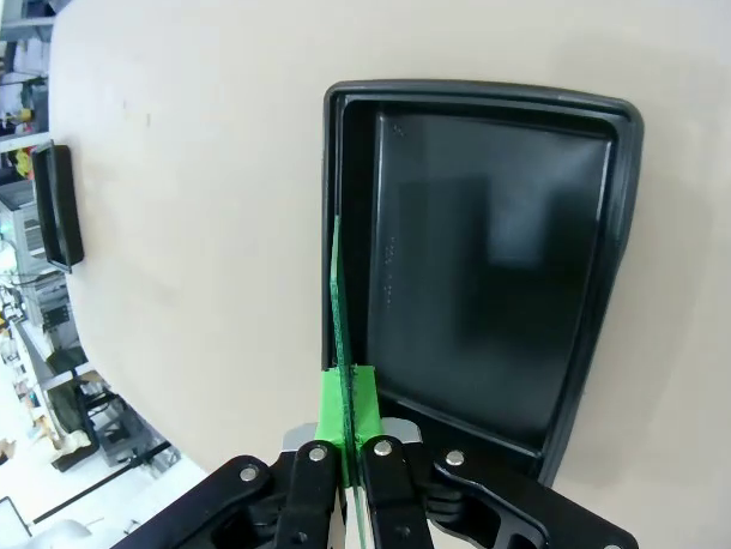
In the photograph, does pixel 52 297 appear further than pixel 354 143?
Yes

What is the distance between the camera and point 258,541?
93 mm

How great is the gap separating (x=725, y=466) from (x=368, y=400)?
7.49 inches

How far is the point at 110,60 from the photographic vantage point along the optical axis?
364mm

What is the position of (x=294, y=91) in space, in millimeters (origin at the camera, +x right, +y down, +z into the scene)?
(-43, -109, 242)

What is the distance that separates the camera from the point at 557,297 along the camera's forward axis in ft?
0.606

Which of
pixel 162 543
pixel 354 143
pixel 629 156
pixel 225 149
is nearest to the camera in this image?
pixel 162 543

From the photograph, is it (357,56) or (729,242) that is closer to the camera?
(729,242)

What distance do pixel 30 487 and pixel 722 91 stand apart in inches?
132.31

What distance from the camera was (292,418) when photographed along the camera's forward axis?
1.071 ft

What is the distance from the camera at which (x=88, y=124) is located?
1.394ft

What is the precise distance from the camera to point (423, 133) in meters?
0.203

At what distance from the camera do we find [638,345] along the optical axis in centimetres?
16.8

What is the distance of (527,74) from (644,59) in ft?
0.173

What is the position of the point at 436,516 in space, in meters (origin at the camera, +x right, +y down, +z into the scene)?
(0.018, 0.061, 0.098)

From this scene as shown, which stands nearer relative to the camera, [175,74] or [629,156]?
[629,156]

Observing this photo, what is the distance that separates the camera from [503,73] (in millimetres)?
173

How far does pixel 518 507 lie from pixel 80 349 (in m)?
2.732

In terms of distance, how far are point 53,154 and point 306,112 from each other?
0.432 m

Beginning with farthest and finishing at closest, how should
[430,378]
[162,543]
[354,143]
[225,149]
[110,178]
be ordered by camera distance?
1. [110,178]
2. [225,149]
3. [430,378]
4. [354,143]
5. [162,543]

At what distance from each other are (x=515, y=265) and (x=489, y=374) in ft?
0.199

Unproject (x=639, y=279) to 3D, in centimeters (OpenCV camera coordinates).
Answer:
(11.9, 0.2, 16.3)

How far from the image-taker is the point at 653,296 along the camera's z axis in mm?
160
